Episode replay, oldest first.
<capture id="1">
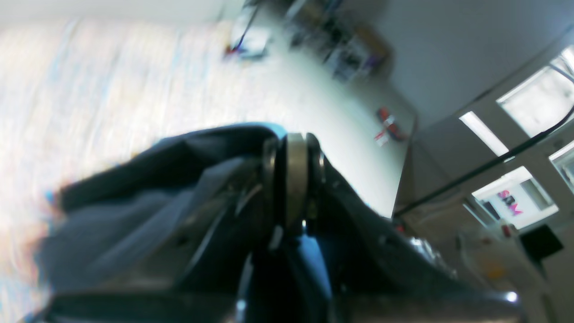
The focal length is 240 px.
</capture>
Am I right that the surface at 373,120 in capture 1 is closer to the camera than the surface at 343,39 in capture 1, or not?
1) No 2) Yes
2) Yes

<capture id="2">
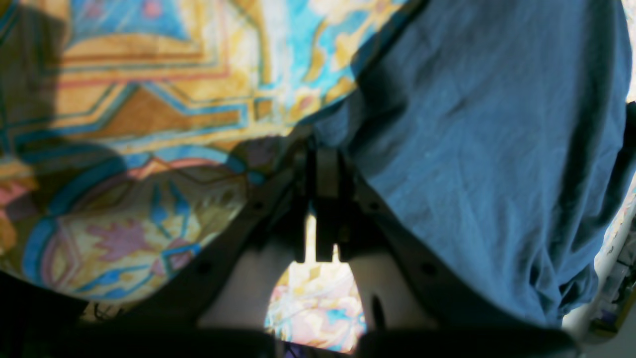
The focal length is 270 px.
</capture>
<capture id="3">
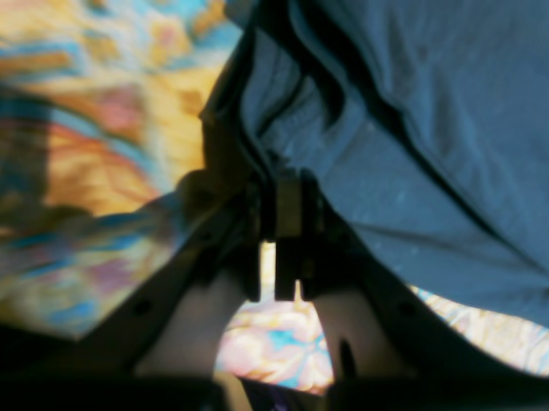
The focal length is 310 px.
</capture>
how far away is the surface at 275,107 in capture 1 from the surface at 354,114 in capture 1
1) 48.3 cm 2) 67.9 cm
1) 48.3 cm

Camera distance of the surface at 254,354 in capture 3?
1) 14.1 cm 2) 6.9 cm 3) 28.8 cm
1) 14.1 cm

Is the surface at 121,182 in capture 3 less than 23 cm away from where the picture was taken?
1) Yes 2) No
1) Yes

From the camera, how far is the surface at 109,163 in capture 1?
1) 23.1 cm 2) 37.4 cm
2) 37.4 cm

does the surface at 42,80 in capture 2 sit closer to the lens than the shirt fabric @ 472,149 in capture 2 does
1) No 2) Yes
2) Yes

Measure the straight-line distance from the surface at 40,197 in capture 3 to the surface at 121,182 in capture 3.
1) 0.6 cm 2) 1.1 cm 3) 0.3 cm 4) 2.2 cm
4) 2.2 cm

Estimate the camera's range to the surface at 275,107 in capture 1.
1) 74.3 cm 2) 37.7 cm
1) 74.3 cm

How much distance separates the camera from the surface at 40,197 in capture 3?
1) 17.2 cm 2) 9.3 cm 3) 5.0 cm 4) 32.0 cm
2) 9.3 cm

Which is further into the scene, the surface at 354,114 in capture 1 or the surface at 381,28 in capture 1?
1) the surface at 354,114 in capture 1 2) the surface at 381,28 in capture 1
2) the surface at 381,28 in capture 1

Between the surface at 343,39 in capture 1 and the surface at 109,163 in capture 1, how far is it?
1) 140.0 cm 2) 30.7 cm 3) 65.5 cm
1) 140.0 cm

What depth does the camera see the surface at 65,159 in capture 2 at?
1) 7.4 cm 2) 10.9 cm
1) 7.4 cm

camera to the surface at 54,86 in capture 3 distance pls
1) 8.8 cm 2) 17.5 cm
1) 8.8 cm

